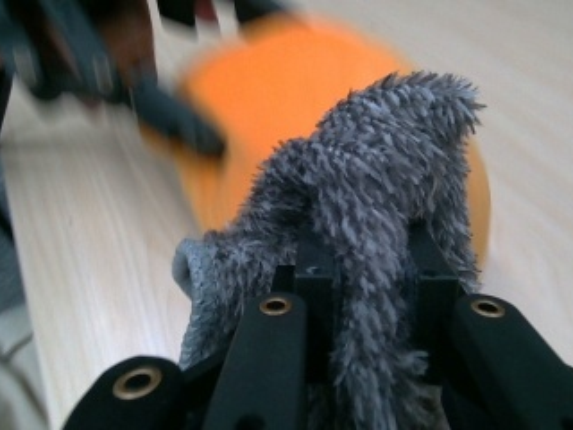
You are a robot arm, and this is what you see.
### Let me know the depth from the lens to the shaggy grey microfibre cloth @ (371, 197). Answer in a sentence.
The shaggy grey microfibre cloth @ (371, 197) sits about 3.1 inches away.

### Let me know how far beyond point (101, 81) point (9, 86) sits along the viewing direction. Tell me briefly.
About 6.3 inches further away.

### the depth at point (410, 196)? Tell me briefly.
About 3.2 inches.

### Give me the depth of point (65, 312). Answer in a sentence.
I'd estimate 8.5 inches.

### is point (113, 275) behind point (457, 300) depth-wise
yep

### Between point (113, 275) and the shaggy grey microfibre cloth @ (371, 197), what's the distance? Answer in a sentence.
My estimate is 7.5 inches.

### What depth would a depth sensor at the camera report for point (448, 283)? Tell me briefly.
Roughly 2.7 inches from the viewpoint.

